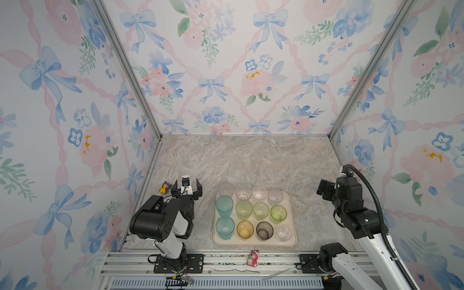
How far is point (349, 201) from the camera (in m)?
0.53
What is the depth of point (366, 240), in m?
0.47
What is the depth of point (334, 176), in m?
1.05
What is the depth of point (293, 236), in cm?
82.7
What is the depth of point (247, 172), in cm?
106.3
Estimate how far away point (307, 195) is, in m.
0.97
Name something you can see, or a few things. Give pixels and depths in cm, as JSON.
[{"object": "clear smooth cup", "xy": [244, 192], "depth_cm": 89.5}, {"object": "yellow amber cup", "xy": [245, 229], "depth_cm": 84.0}, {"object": "clear textured cup", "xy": [226, 189], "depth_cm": 88.5}, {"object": "clear cup", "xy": [288, 181], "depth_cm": 102.1}]
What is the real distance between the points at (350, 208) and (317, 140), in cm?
77.3
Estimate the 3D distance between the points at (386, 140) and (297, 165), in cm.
43.4
